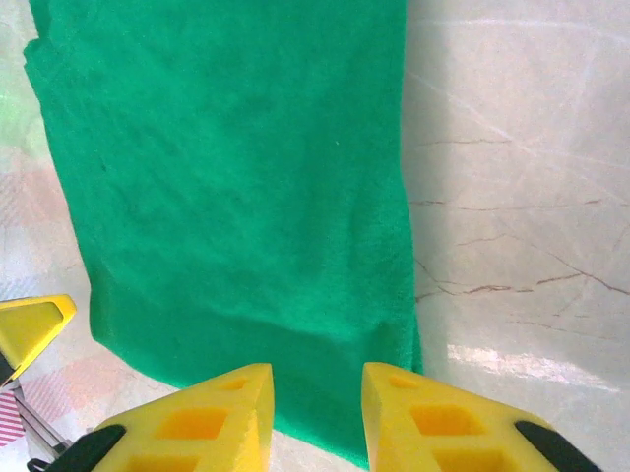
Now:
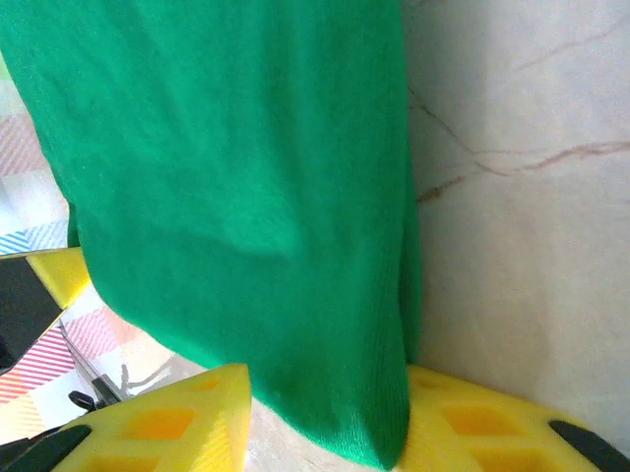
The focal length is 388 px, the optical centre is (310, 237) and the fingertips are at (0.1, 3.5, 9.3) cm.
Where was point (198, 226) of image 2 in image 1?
[253, 310]
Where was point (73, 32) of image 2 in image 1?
[149, 164]
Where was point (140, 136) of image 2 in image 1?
[205, 243]
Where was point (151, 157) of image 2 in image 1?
[213, 259]
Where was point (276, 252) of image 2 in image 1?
[324, 330]
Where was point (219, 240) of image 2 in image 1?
[272, 320]
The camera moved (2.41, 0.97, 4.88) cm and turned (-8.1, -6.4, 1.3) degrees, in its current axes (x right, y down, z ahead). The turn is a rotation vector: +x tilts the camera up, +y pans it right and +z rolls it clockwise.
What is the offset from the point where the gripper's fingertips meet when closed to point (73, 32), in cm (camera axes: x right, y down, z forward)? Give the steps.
Match in image 1: (149, 164)
Lens distortion: small
With the camera's turn undone = (149, 164) rotated by (8.1, 6.4, -1.3) degrees = (191, 113)
Parallax in x = 191 - 73 = 118 px
Pixels from centre = 191 - 310 = -119 px
Depth = (focal length · move right - pixels from centre · move ahead) / parallax = (388 · 2.41 - (-119) · 4.88) / 118 = (935.08 - (-580.72)) / 118 = 1515.8 / 118 = 12.8 cm
Right of the camera = (x - centre x) · depth / focal length = (73 - 310) · 12.8 / 388 = -7.8 cm
Down from the camera = (y - centre y) · depth / focal length = (32 - 237) · 12.8 / 388 = -6.8 cm
From the fingertips = (right, down, depth) - fingertips = (-7.8, -6.8, 12.8) - (0.1, 3.5, 9.3) = (-7.9, -10.3, 3.5) cm
Between the fingers? no
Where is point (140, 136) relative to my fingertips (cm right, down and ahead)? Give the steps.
Match in image 1: (205, 243)
Lens distortion: small
With the camera's turn undone = (205, 243) rotated by (8.1, 6.4, -1.3) degrees = (249, 190)
Parallax in x = 249 - 140 = 109 px
Pixels from centre = 249 - 310 = -61 px
Depth = (focal length · move right - pixels from centre · move ahead) / parallax = (388 · 2.41 - (-61) · 4.88) / 109 = (935.08 - (-297.68)) / 109 = 1232.76 / 109 = 11.3 cm
Right of the camera = (x - centre x) · depth / focal length = (140 - 310) · 11.3 / 388 = -5.0 cm
Down from the camera = (y - centre y) · depth / focal length = (136 - 237) · 11.3 / 388 = -2.9 cm
From the fingertips = (right, down, depth) - fingertips = (-5.0, -2.9, 11.3) - (0.1, 3.5, 9.3) = (-5.1, -6.4, 2.0) cm
Between the fingers? no
